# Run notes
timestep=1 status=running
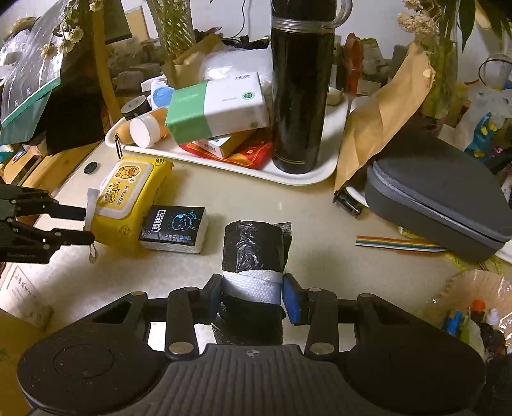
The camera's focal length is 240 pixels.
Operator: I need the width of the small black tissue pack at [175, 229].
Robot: about 5.1 centimetres
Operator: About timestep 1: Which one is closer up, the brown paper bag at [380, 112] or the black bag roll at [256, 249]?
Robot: the black bag roll
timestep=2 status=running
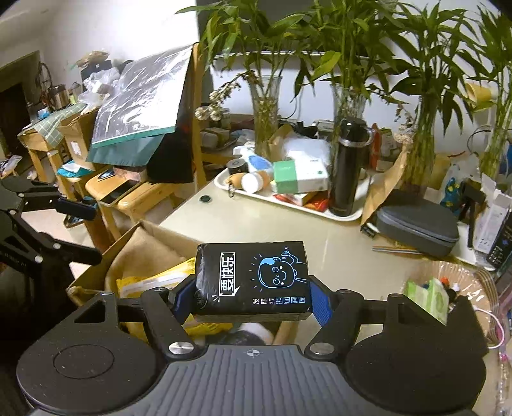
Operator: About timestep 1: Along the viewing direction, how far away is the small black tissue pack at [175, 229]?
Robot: about 24.9 centimetres
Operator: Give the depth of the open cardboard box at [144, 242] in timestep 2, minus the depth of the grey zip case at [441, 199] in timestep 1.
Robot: 12.4 centimetres
